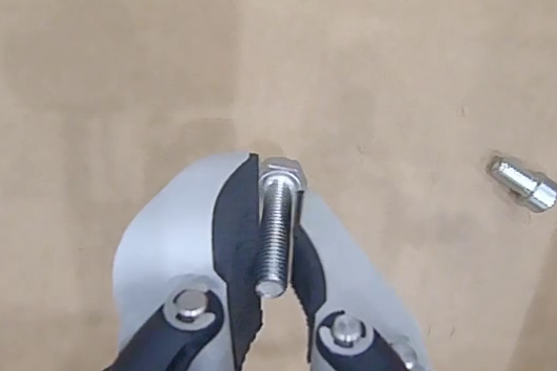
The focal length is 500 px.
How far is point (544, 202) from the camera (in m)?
0.166
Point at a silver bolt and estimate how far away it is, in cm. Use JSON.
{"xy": [276, 251], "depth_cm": 12.3}
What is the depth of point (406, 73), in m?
0.161
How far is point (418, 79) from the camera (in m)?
0.162
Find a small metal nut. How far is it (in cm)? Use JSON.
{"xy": [523, 184], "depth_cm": 16.7}
